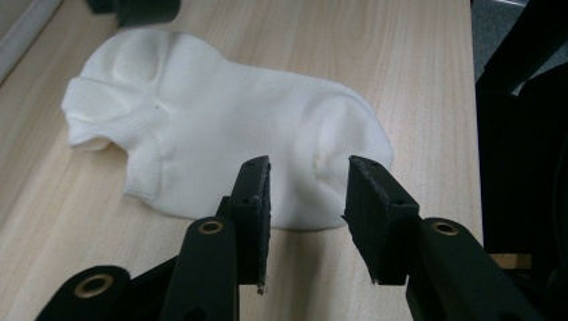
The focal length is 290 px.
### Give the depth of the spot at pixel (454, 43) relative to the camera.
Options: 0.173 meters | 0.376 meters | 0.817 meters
0.173 meters

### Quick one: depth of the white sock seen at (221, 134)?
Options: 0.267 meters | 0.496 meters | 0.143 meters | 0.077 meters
0.143 meters

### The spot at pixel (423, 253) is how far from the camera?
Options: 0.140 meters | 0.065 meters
0.065 meters

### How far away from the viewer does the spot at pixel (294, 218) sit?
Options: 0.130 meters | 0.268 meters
0.130 meters

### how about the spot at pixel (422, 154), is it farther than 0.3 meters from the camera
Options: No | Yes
No

